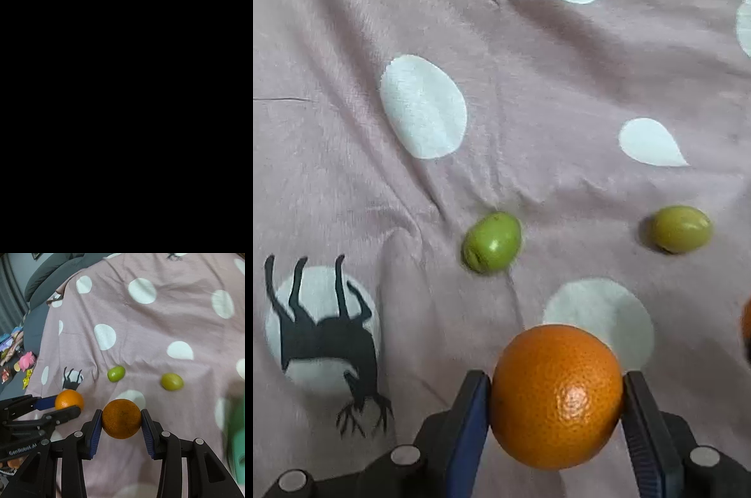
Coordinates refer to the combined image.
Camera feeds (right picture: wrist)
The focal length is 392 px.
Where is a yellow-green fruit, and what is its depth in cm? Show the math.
Location: (681, 229)
Endpoints: (680, 205), (680, 254)
Span in the image = 254 - 205 = 49 px
Real span ≈ 3.4 cm
Depth = focal length * real span / span in the image = 392 * 3.4 / 49 = 27.2 cm
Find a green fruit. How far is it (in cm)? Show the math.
Location: (492, 242)
Endpoints: (476, 274), (507, 213)
Span in the image = sqrt((507 - 476)^2 + (274 - 213)^2) = 68 px
Real span ≈ 4.3 cm
Depth = focal length * real span / span in the image = 392 * 4.3 / 68 = 24.8 cm
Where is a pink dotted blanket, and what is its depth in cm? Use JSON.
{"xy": [496, 91], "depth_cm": 25.1}
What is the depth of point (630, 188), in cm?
27.4
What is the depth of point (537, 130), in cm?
26.7
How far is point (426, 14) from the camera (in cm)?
20.9
